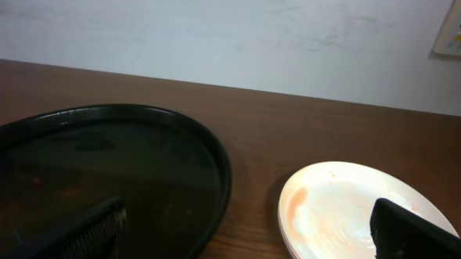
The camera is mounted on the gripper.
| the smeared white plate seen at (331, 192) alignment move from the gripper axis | 109 millimeters to the right / 159 millimeters down. |
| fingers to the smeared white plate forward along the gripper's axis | 194 millimeters. |
